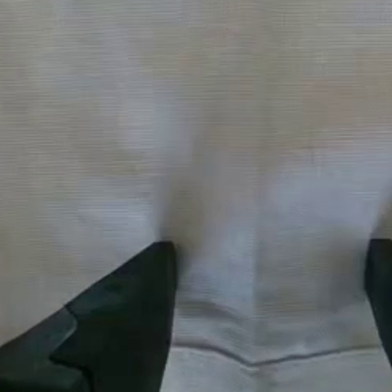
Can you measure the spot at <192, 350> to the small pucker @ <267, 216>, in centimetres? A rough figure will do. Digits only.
3
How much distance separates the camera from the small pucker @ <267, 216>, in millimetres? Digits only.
100
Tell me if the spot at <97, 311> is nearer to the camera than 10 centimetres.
Yes.
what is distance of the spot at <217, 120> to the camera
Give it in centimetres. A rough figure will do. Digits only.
10
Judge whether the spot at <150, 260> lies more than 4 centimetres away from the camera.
Yes.
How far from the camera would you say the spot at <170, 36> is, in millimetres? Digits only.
94
